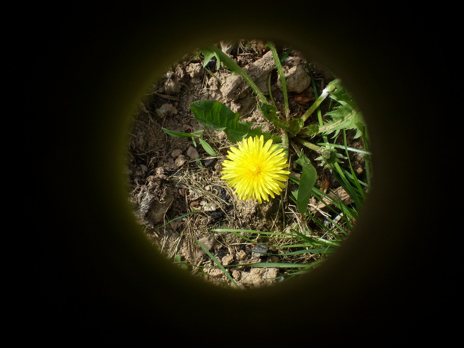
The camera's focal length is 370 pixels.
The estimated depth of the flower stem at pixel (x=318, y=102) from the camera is 23 centimetres.
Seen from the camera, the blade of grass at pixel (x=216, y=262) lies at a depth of 24 centimetres.
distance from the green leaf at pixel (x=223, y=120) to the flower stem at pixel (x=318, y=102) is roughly 6 centimetres
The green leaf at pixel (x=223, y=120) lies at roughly 21 centimetres from the camera.
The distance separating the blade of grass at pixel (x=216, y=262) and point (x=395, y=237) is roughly 14 centimetres.
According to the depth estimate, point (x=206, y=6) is 13 centimetres from the camera.
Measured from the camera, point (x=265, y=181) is 20 centimetres away.
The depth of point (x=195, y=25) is 13 centimetres.
